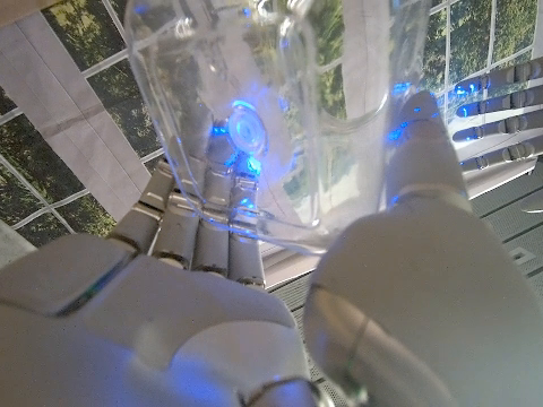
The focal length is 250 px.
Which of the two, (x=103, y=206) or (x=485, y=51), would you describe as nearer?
(x=103, y=206)

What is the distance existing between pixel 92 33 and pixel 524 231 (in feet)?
7.05

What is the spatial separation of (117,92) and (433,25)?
2.550ft

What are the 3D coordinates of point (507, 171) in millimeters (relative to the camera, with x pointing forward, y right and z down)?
(912, 783, -97)

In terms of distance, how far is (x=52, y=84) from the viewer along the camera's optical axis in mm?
503

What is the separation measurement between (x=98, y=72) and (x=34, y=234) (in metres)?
0.45

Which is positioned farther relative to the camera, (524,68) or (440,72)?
(440,72)

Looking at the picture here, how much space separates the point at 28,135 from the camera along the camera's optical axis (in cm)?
53.1

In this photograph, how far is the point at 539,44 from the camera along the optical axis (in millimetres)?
809

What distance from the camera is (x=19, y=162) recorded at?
0.55 m

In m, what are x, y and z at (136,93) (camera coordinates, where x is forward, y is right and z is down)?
(0.555, -0.304, -0.228)

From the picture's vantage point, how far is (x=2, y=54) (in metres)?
0.46

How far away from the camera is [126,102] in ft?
1.82

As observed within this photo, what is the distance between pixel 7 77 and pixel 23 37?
83 mm

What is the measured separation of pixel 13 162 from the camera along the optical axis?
0.55 meters

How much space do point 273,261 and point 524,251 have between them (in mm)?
1465

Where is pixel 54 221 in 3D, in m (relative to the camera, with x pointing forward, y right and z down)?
(0.634, -0.579, 0.043)

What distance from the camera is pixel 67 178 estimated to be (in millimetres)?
591

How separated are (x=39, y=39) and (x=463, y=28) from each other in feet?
3.23

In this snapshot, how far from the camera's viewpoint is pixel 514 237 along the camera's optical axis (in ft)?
5.08

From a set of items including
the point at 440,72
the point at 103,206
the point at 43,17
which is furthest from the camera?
the point at 440,72

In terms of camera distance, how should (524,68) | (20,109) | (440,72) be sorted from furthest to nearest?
(440,72) > (20,109) > (524,68)

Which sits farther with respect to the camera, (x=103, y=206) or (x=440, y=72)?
(x=440, y=72)
